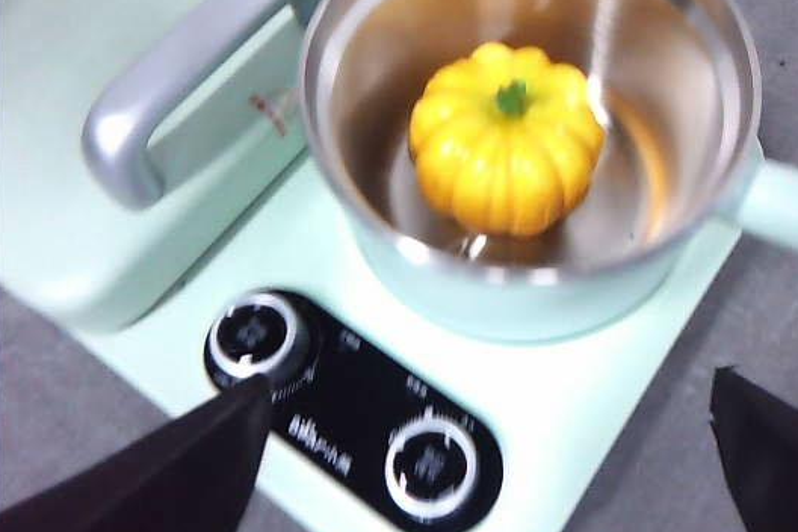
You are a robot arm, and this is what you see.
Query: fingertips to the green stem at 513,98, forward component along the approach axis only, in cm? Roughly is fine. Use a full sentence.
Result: The approach-axis offset between the TCP and the green stem at 513,98 is 16 cm.
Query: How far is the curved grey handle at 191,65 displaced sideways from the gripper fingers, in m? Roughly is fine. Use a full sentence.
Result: Laterally, the curved grey handle at 191,65 lies away from the gripper tips by 0.11 m to the left.
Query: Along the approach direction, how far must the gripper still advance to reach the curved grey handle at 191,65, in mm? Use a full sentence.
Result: The remaining forward travel before the fingers are even with the curved grey handle at 191,65 is 154 mm.
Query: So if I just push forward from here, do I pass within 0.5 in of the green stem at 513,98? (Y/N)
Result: N
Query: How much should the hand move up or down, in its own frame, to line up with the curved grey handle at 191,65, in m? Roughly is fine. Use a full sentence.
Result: The up/down move of the end effector in its own frame that lines it up with the curved grey handle at 191,65 is 0.04 m up.
